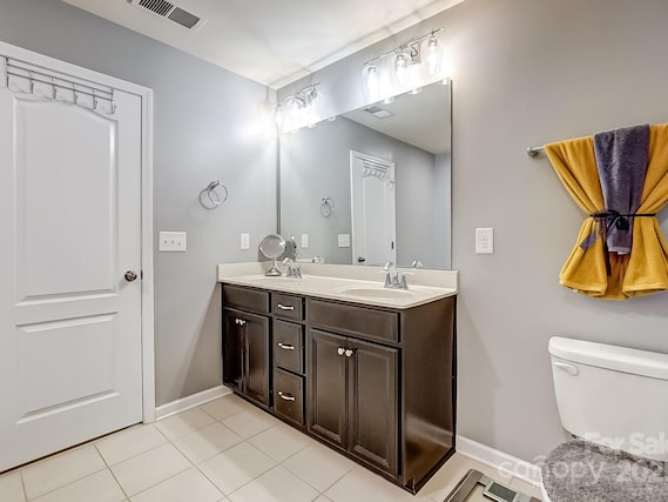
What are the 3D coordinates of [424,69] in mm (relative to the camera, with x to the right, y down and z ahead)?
(505, -1013, 1917)

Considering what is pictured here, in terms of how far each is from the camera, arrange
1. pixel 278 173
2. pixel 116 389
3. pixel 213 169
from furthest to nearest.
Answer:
1. pixel 278 173
2. pixel 213 169
3. pixel 116 389

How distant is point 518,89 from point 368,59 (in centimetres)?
99

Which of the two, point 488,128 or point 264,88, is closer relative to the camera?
point 488,128

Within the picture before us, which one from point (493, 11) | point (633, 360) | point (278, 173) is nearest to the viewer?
point (633, 360)

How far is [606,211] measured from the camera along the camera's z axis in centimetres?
135

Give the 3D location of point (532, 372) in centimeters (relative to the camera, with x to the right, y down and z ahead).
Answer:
(92, 56, 160)

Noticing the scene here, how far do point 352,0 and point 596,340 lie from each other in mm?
1997

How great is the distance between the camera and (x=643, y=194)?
1.28m

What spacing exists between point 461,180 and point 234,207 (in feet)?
5.29

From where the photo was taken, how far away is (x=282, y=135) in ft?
9.23

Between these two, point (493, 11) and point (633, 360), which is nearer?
point (633, 360)

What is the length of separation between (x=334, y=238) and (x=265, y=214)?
0.65 meters

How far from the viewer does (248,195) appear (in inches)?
104

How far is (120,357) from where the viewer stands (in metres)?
2.01

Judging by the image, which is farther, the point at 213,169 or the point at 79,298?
the point at 213,169

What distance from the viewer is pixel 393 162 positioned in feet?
7.05

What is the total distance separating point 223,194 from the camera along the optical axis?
97.7 inches

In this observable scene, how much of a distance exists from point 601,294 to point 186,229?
7.47ft

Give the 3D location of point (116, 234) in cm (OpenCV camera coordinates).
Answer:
(-127, -10, 198)

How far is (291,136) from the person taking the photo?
108 inches

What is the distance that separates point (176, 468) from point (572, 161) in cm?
230

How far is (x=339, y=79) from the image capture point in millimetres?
2368
